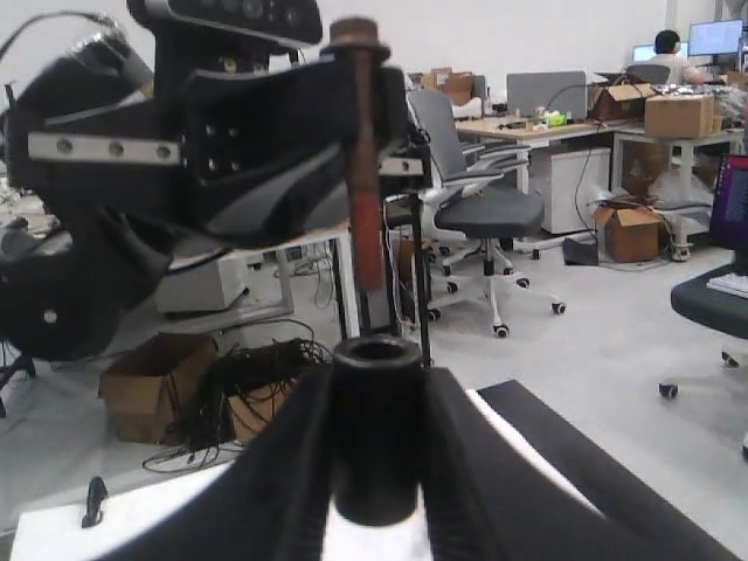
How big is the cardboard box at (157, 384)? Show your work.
True size ≈ 43.2 cm
Edges: (153, 442), (161, 334)
Apparent size = √((161 − 153)² + (442 − 334)²) = 108 px
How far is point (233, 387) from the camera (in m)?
2.031
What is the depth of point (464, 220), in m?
2.612
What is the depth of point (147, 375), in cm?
215.5
